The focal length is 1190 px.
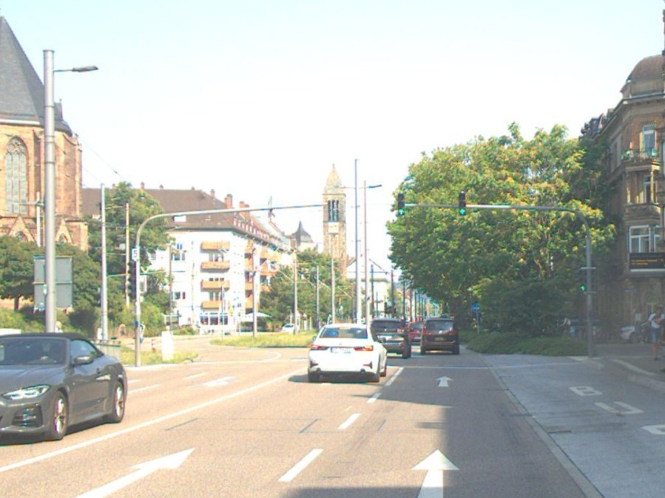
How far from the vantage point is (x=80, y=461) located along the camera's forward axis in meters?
13.7

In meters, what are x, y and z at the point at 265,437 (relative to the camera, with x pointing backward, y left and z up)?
(-16.47, 0.90, -2.45)

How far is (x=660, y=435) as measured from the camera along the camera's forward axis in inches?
586

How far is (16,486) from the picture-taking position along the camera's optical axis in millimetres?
11605

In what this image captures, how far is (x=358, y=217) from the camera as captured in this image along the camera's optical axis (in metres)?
66.3

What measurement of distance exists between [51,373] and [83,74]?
2031cm

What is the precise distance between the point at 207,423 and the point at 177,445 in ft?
10.7

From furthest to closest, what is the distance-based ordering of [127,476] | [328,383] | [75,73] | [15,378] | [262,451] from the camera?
[75,73]
[328,383]
[15,378]
[262,451]
[127,476]

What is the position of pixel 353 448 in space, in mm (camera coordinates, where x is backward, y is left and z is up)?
(-14773, -267, -2360)

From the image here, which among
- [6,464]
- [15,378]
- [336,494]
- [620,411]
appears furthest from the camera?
[620,411]

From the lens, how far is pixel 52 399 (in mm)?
16343

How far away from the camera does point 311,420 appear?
62.6ft

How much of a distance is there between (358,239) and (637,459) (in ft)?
176

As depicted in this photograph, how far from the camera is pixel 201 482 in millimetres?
11685

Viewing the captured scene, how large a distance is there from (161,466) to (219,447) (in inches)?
79.7

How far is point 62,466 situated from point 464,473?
4362mm

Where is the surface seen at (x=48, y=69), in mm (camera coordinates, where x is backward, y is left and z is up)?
(-35561, 7985, 4857)

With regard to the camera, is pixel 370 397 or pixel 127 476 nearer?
pixel 127 476

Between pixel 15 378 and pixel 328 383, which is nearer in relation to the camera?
pixel 15 378

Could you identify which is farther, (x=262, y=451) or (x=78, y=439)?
(x=78, y=439)

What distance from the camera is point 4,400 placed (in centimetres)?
1616

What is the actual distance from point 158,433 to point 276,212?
2821cm

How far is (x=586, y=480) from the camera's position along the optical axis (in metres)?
11.5
